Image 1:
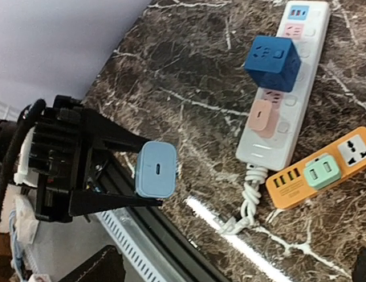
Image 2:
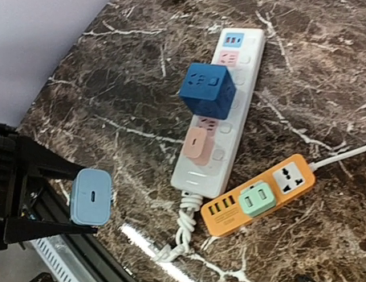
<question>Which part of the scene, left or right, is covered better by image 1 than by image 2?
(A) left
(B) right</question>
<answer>(A)</answer>
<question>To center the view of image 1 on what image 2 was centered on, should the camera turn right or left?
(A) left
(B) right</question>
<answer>(B)</answer>
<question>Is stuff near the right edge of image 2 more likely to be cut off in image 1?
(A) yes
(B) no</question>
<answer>(A)</answer>
